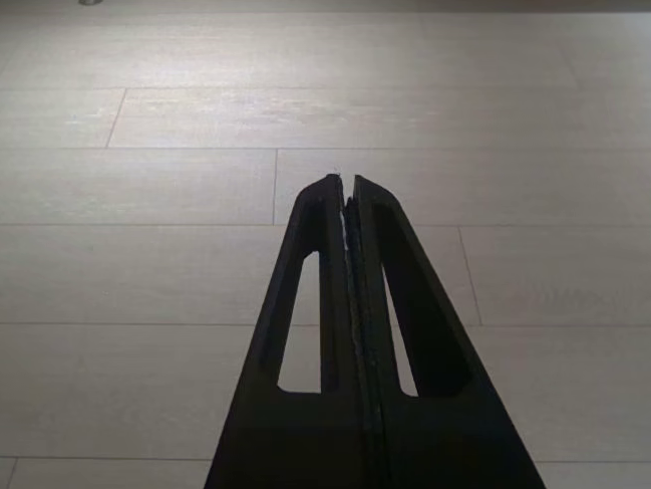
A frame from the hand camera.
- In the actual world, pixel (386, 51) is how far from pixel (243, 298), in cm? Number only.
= 73.5
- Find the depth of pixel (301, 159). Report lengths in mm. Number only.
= 1171
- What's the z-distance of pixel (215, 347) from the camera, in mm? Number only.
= 900
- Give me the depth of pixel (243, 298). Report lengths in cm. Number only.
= 95.6
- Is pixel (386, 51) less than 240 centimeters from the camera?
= Yep.
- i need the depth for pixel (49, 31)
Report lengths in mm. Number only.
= 1455
